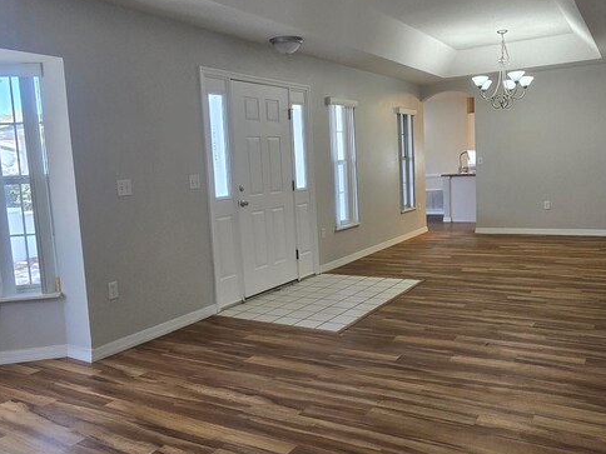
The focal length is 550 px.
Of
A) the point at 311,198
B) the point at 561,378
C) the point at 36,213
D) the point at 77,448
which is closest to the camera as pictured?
the point at 77,448

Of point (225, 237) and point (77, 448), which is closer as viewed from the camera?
point (77, 448)

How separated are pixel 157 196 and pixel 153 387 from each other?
4.63 ft

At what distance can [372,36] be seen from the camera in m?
5.39

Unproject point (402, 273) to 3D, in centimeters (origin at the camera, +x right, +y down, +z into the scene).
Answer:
(104, 48, 570)

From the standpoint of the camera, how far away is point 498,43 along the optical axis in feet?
22.7

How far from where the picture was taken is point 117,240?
368cm

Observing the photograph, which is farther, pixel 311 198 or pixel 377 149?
pixel 377 149

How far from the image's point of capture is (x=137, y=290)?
12.6 ft

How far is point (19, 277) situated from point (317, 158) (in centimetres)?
312

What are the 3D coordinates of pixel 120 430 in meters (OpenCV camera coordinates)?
(-0.85, 0.95, 2.59)

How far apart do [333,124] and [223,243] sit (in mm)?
2201

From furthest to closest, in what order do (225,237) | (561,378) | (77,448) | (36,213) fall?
(225,237), (36,213), (561,378), (77,448)

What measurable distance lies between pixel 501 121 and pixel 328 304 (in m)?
4.62

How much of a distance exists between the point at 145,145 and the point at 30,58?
883 millimetres

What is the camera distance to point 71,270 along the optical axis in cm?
356

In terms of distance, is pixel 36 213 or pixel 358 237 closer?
pixel 36 213

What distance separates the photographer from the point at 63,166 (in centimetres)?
344

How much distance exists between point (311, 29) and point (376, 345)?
2580 mm

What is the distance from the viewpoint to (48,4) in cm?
321

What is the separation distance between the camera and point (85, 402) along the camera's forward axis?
116 inches

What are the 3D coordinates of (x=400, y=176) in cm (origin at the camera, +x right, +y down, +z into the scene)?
(137, -71, 771)

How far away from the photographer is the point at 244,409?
2.75m
